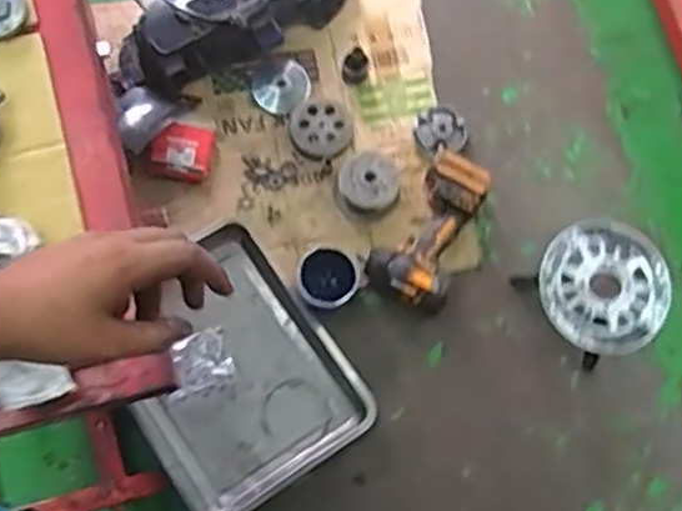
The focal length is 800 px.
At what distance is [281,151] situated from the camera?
1.52m

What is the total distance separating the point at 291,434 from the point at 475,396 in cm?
32.9

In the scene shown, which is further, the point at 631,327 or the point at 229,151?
the point at 229,151

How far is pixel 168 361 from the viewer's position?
72.5 cm

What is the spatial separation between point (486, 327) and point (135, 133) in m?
0.74

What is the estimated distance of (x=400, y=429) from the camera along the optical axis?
4.524 feet

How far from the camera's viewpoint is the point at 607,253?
1.36 m

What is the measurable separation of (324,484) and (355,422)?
116 mm

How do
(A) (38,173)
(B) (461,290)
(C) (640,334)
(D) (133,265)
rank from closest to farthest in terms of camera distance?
1. (D) (133,265)
2. (A) (38,173)
3. (C) (640,334)
4. (B) (461,290)

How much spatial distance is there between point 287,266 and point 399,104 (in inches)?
15.11

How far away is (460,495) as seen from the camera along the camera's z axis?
1371 millimetres

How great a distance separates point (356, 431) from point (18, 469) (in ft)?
1.86

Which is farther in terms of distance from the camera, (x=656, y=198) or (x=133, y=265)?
(x=656, y=198)

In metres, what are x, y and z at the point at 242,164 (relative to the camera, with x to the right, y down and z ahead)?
(-0.183, -0.169, 1.509)

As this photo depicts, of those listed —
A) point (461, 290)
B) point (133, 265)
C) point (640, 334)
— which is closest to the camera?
point (133, 265)

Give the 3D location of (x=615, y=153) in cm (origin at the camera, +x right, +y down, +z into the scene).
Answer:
(52.4, -19.4, 157.0)

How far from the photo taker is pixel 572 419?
4.622 feet

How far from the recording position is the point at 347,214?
1.50 meters

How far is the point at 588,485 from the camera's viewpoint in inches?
54.45

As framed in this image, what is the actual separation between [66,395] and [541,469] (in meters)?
0.95

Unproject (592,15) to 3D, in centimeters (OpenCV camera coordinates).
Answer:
(50.0, -47.5, 165.2)

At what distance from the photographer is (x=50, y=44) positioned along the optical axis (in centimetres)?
80.5
